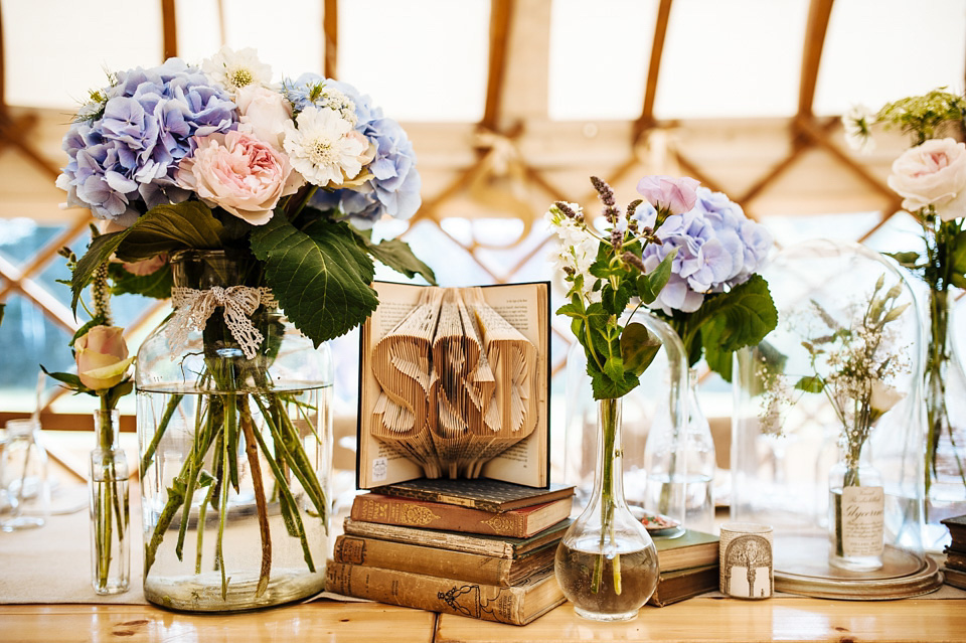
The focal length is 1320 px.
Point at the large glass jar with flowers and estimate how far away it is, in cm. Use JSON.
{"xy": [238, 302], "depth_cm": 122.0}
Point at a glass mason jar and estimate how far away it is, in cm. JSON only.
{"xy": [232, 447], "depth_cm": 122.5}
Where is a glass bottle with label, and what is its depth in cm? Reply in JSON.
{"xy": [855, 514], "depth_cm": 130.8}
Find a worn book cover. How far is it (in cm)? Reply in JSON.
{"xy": [448, 593], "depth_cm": 121.7}
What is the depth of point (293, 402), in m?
1.259
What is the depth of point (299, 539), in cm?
126.2
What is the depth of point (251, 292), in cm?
122.9
